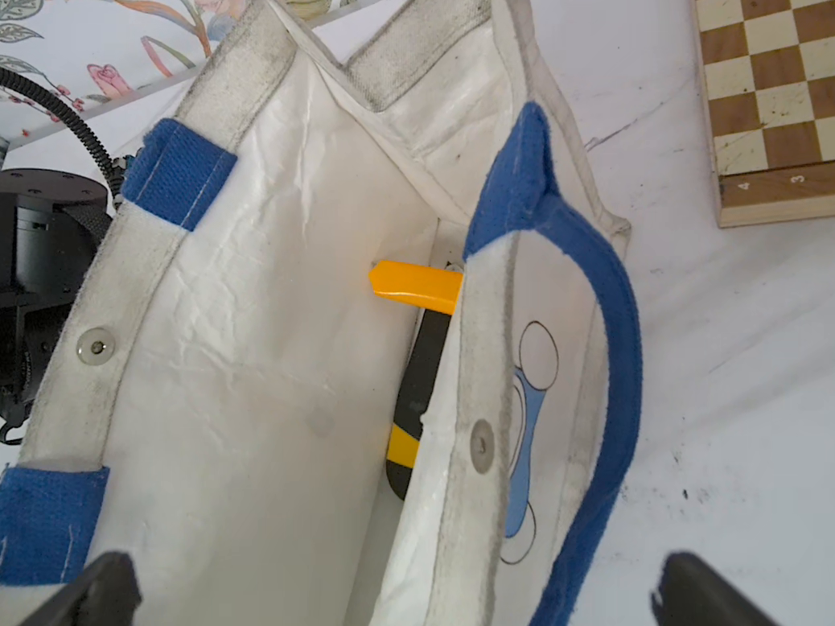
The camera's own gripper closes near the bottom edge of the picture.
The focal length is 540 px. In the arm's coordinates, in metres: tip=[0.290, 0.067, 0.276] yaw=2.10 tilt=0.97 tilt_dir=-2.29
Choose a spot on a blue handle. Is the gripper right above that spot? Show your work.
Blue handle: at (623, 362)
Where the gripper would land: (482, 577)
Offset right in the picture: about 0.038 m
Offset up in the picture: about 0.084 m
Picture right, in the arm's axes = (cos(yaw), sin(yaw)) = (cos(2.10), sin(2.10)) = (-0.505, 0.863)
Picture up, in the arm's axes = (-sin(yaw), cos(yaw)) = (-0.863, -0.505)
Move = offset right * picture right + offset up * picture up = 0.038 * (-0.505, 0.863) + 0.084 * (-0.863, -0.505) = (-0.092, -0.010) m
Target = tip + move = (0.290, 0.067) + (-0.092, -0.010) = (0.198, 0.057) m
Distance to move = sqrt((-0.092)^2 + (-0.010)^2) = 0.093 m
Lined up (within 0.02 m)? 0.093 >= 0.02, so no
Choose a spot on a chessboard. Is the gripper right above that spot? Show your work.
Chessboard: at (828, 25)
Where the gripper would land: (482, 577)
Offset right in the picture: about 0.182 m
Offset up in the picture: about 0.275 m
Picture right, in the arm's axes = (cos(yaw), sin(yaw)) = (cos(2.10), sin(2.10)) = (-0.505, 0.863)
Picture up, in the arm's axes = (-sin(yaw), cos(yaw)) = (-0.863, -0.505)
Move = offset right * picture right + offset up * picture up = 0.182 * (-0.505, 0.863) + 0.275 * (-0.863, -0.505) = (-0.329, 0.018) m
Target = tip + move = (0.290, 0.067) + (-0.329, 0.018) = (-0.039, 0.085) m
Distance to move = sqrt((-0.329)^2 + 0.018^2) = 0.329 m
Lined up (within 0.02 m)? 0.329 >= 0.02, so no
